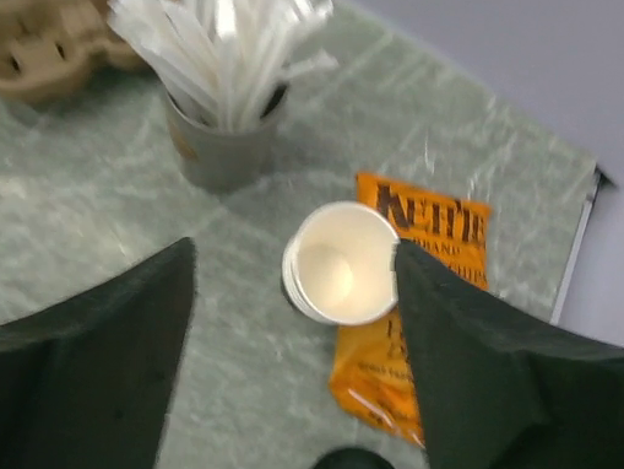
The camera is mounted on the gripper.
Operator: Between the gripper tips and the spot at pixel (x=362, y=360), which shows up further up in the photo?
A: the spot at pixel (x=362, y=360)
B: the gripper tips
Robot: B
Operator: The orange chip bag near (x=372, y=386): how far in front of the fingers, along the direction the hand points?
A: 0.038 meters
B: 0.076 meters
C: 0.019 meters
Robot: B
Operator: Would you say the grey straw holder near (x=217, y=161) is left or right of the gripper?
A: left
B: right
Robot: A
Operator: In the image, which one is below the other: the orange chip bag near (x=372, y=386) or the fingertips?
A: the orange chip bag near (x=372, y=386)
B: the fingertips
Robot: A
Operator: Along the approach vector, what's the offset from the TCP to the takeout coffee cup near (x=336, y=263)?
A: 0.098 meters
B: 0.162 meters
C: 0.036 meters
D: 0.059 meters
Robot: B
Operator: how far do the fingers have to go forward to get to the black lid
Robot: 0.007 meters
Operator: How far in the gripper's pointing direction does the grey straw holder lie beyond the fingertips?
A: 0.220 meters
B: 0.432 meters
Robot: A
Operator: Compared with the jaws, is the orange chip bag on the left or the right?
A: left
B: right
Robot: B
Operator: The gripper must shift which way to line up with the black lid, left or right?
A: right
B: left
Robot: A
